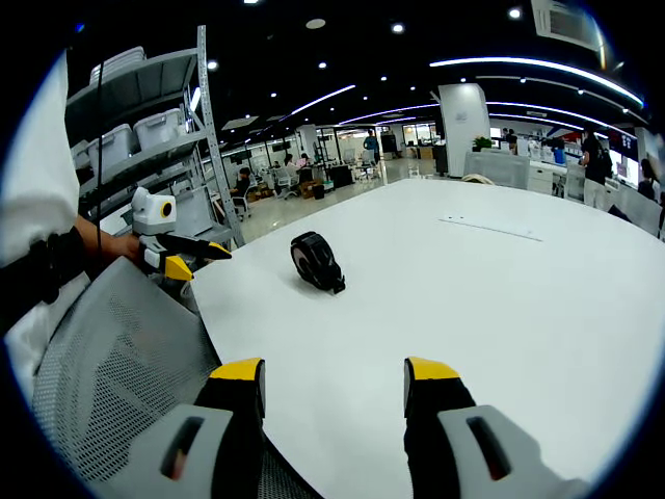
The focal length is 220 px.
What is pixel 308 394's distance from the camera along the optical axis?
19.4 centimetres

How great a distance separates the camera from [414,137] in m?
5.04

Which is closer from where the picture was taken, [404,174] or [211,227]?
[211,227]

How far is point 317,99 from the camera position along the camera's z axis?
14.145 feet

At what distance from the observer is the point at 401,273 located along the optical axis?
356 millimetres

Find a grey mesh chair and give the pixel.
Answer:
(105, 364)

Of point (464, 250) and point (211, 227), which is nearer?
point (464, 250)

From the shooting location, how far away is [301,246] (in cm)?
35.0

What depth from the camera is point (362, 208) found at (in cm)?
75.0

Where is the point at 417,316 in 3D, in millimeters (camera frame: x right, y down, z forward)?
(106, 77, 265)

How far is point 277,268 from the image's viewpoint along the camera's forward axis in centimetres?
46.1

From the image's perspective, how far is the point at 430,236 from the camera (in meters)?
0.46

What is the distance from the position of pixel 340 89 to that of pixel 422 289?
5.29 meters

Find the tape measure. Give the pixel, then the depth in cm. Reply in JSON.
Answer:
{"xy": [318, 261], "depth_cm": 33.6}

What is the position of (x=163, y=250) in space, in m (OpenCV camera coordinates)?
(-0.247, -0.011, 0.245)

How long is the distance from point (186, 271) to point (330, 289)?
0.22 meters

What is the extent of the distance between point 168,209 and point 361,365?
363 millimetres

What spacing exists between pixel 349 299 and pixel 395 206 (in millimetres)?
488

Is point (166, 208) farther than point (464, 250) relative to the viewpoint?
No
